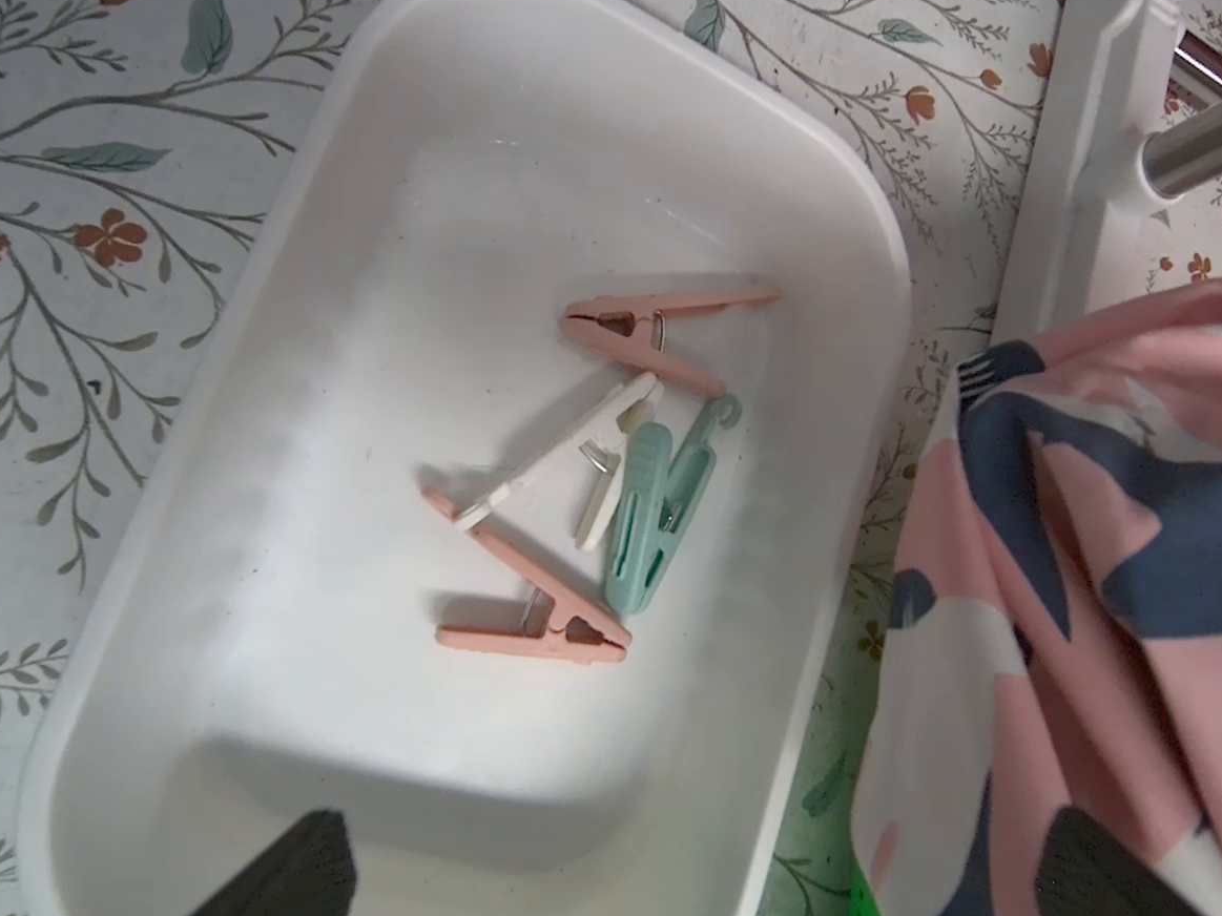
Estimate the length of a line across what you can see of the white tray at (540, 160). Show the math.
Actual size ≈ 16.0 cm
Opposite edges: (180, 421), (814, 688)
Apparent size = √((814 - 180)² + (688 - 421)²) = 688 px
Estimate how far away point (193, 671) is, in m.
0.188
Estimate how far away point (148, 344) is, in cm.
20.0
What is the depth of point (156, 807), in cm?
17.2
